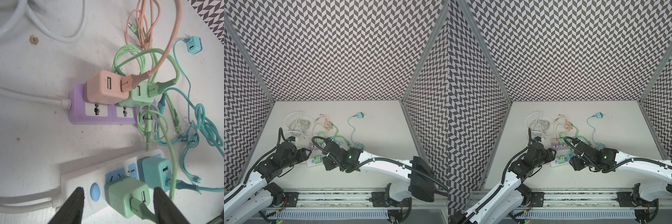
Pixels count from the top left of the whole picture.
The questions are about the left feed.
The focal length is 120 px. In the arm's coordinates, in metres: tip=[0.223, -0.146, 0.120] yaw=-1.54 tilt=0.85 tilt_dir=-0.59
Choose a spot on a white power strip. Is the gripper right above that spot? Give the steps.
White power strip: at (78, 175)
Where the gripper would land: (80, 176)
Gap right in the image ≈ -0.002 m
Gap up in the image ≈ 0.002 m
Image right, in the arm's axes = (cos(yaw), sin(yaw)) = (cos(-1.54), sin(-1.54)) = (0.031, -1.000)
Image up, in the arm's axes = (-sin(yaw), cos(yaw)) = (1.000, 0.031)
Move = gap right × image right + gap up × image up = -0.002 × (0.031, -1.000) + 0.002 × (1.000, 0.031) = (0.002, 0.002) m
Goal = tip + move = (0.223, -0.146) + (0.002, 0.002) = (0.225, -0.144) m
Distance to move = √(0.002² + 0.002²) = 0.003 m
Lined up (within 0.02 m)? 0.003 < 0.02, so yes
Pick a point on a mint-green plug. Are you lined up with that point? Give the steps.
Mint-green plug: at (126, 196)
Where the gripper would land: (80, 176)
Gap right in the image ≈ 0.039 m
Gap up in the image ≈ -0.015 m
Image right, in the arm's axes = (cos(yaw), sin(yaw)) = (cos(-1.54), sin(-1.54)) = (0.031, -1.000)
Image up, in the arm's axes = (-sin(yaw), cos(yaw)) = (1.000, 0.031)
Move = gap right × image right + gap up × image up = 0.039 × (0.031, -1.000) + (-0.015) × (1.000, 0.031) = (-0.014, -0.039) m
Goal = tip + move = (0.223, -0.146) + (-0.014, -0.039) = (0.209, -0.185) m
Distance to move = √((-0.014)² + (-0.039)²) = 0.041 m
Lined up (within 0.02 m)? 0.041 ≥ 0.02, so no
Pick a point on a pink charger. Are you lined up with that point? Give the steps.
Pink charger: at (105, 89)
Where the gripper would land: (80, 176)
Gap right in the image ≈ 0.006 m
Gap up in the image ≈ 0.092 m
Image right, in the arm's axes = (cos(yaw), sin(yaw)) = (cos(-1.54), sin(-1.54)) = (0.031, -1.000)
Image up, in the arm's axes = (-sin(yaw), cos(yaw)) = (1.000, 0.031)
Move = gap right × image right + gap up × image up = 0.006 × (0.031, -1.000) + 0.092 × (1.000, 0.031) = (0.092, -0.003) m
Goal = tip + move = (0.223, -0.146) + (0.092, -0.003) = (0.315, -0.149) m
Distance to move = √(0.092² + (-0.003)²) = 0.092 m
Lined up (within 0.02 m)? 0.092 ≥ 0.02, so no
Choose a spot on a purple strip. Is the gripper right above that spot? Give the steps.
Purple strip: at (92, 118)
Where the gripper would land: (80, 176)
Gap right in the image ≈ 0.011 m
Gap up in the image ≈ 0.071 m
Image right, in the arm's axes = (cos(yaw), sin(yaw)) = (cos(-1.54), sin(-1.54)) = (0.031, -1.000)
Image up, in the arm's axes = (-sin(yaw), cos(yaw)) = (1.000, 0.031)
Move = gap right × image right + gap up × image up = 0.011 × (0.031, -1.000) + 0.071 × (1.000, 0.031) = (0.071, -0.009) m
Goal = tip + move = (0.223, -0.146) + (0.071, -0.009) = (0.294, -0.155) m
Distance to move = √(0.071² + (-0.009)²) = 0.072 m
Lined up (within 0.02 m)? 0.072 ≥ 0.02, so no
